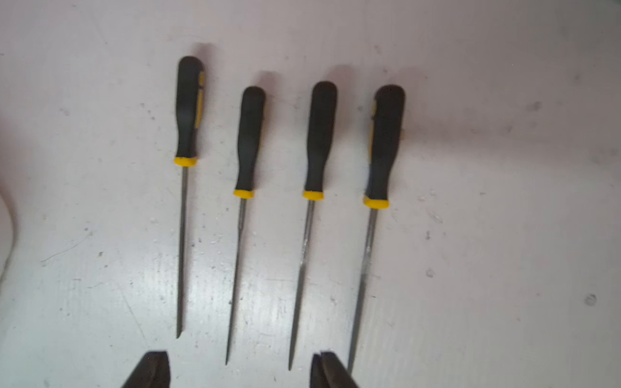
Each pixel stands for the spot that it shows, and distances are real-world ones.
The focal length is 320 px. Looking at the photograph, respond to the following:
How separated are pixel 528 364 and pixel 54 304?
0.33 meters

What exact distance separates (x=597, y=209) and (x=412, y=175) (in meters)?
0.09

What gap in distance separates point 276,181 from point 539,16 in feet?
0.51

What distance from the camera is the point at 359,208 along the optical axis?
0.672 ft

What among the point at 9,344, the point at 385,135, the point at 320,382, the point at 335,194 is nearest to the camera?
the point at 320,382

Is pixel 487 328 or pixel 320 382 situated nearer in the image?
pixel 320 382

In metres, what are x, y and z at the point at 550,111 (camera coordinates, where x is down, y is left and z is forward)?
(-0.040, -0.120, 0.193)

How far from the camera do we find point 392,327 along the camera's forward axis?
0.21m

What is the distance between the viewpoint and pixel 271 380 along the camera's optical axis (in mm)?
223

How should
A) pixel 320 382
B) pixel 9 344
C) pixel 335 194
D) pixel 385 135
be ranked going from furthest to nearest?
pixel 9 344, pixel 335 194, pixel 385 135, pixel 320 382

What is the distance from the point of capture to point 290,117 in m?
0.20

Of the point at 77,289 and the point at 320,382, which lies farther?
the point at 77,289

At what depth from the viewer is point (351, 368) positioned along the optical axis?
0.717ft

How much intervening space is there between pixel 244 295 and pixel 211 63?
5.73 inches

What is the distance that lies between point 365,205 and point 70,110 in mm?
214

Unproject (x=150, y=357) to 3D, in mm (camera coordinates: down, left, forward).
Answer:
(43, 44, 82)

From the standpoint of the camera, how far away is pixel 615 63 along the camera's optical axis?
0.621 feet

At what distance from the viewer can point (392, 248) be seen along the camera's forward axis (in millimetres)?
207

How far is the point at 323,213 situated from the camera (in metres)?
0.21

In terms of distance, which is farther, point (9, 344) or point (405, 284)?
point (9, 344)

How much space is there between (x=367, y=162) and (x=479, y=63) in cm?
7.3

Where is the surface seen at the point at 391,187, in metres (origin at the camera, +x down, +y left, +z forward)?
(-0.004, -0.045, 0.202)

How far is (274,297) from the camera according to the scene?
21.5 cm
